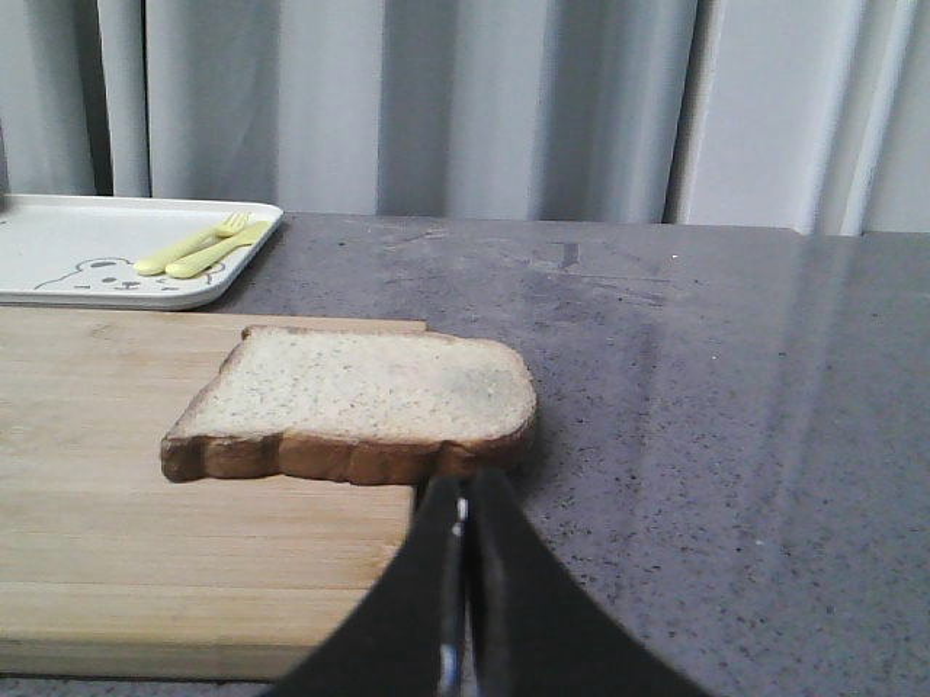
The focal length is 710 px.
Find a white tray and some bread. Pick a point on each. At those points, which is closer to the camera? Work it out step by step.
White tray: pixel (69, 247), depth ≈ 56.4 cm
Bread: pixel (356, 407), depth ≈ 28.6 cm
Compare the depths: 28.6 < 56.4
Closer to the camera: bread
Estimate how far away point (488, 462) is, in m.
0.268
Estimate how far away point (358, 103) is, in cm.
71.2
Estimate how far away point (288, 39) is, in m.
0.717
